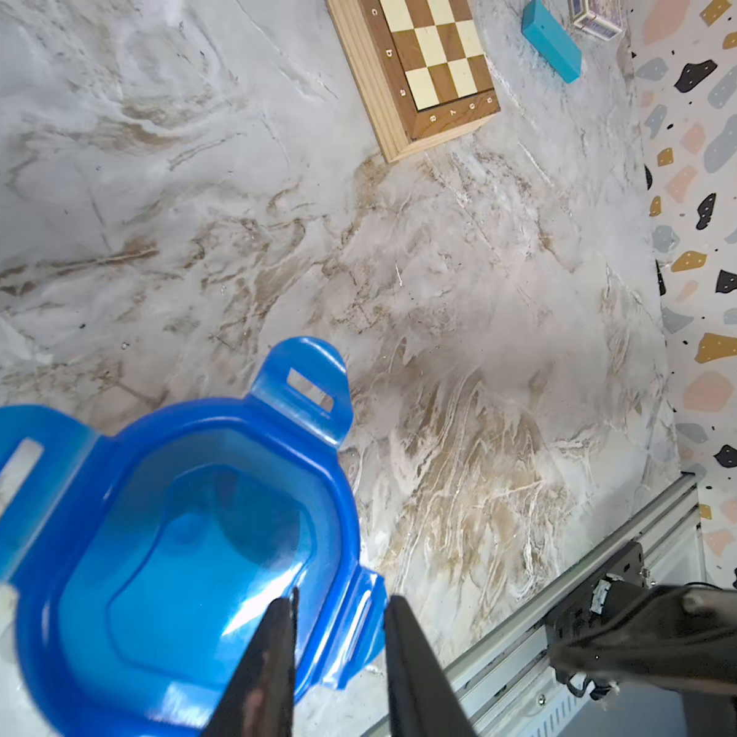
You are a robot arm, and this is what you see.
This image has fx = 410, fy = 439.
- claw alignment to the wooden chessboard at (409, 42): 5 centimetres to the right; 16 centimetres up.
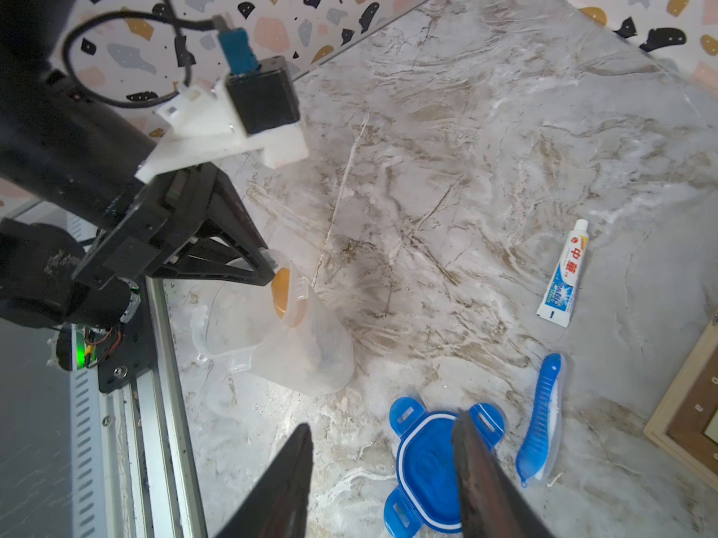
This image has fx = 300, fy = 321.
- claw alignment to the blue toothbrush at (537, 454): 13 centimetres to the right; 15 centimetres down.
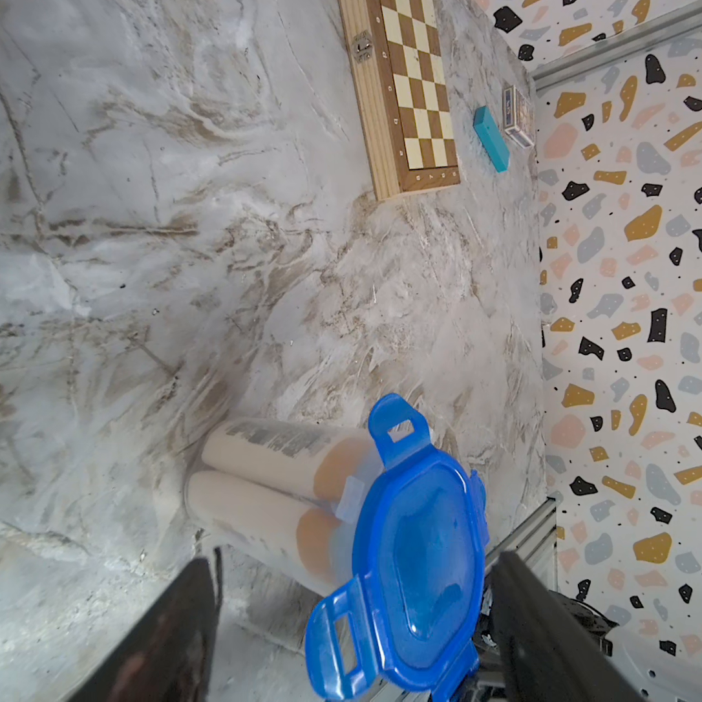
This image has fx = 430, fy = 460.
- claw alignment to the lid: 2 centimetres to the right; 8 centimetres down.
